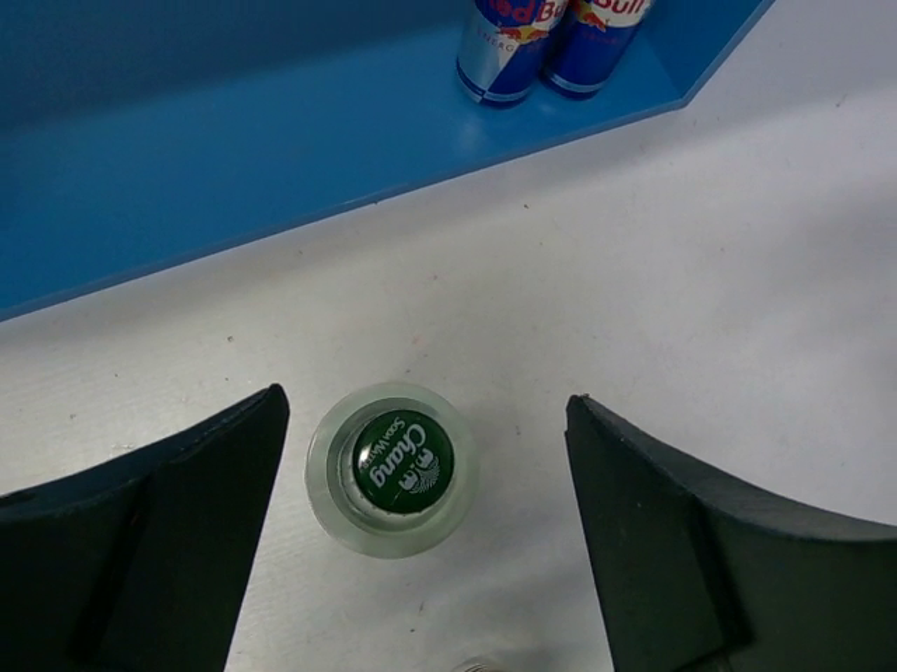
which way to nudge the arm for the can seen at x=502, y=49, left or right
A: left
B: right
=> B
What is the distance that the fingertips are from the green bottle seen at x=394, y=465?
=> 2cm
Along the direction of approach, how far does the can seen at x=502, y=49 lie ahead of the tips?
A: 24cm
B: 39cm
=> A
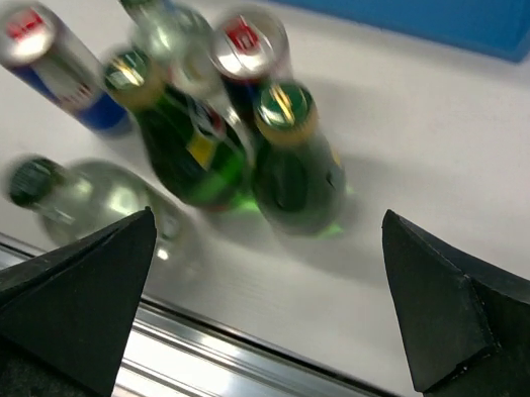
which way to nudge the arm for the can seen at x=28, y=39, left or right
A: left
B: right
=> A
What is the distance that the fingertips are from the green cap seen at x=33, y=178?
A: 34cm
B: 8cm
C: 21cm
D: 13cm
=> D
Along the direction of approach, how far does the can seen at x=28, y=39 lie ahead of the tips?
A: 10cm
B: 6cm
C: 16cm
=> C
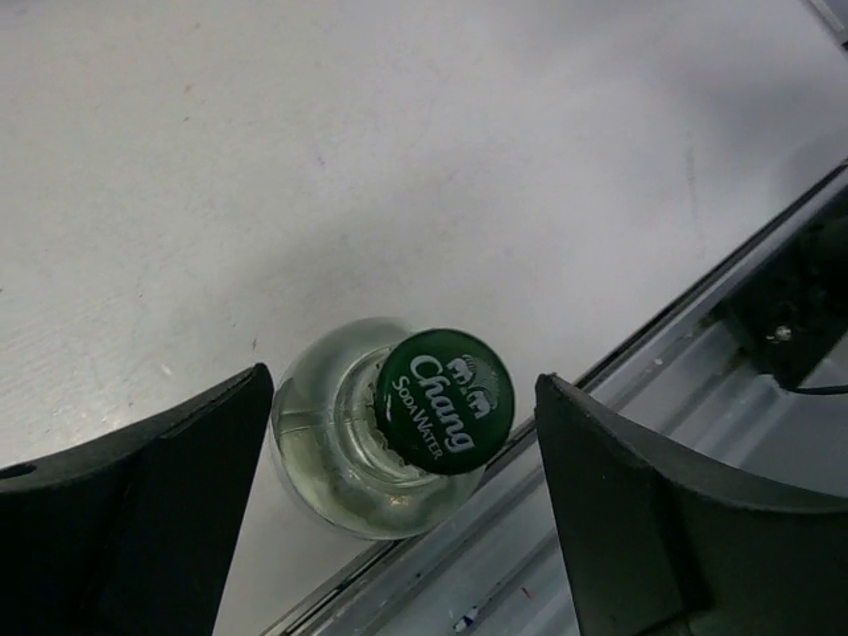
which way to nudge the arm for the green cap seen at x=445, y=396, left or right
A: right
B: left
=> A
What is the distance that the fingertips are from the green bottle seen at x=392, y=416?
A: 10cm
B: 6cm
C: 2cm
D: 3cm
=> B
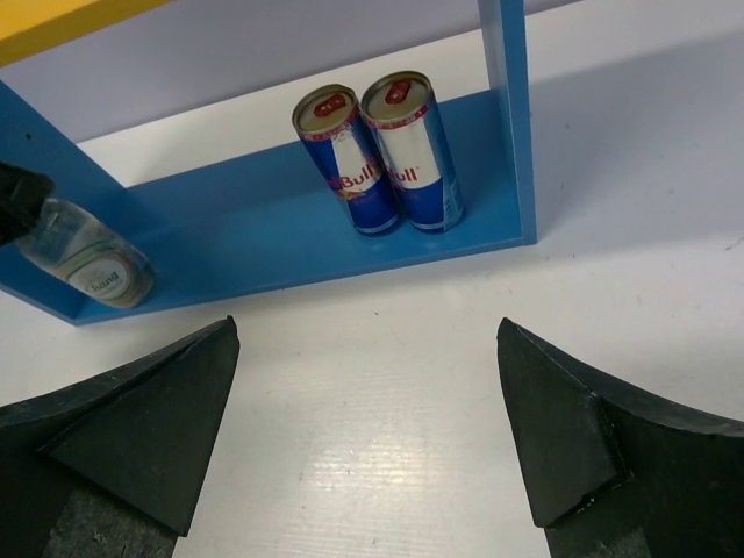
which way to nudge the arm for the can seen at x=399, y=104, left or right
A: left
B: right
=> B
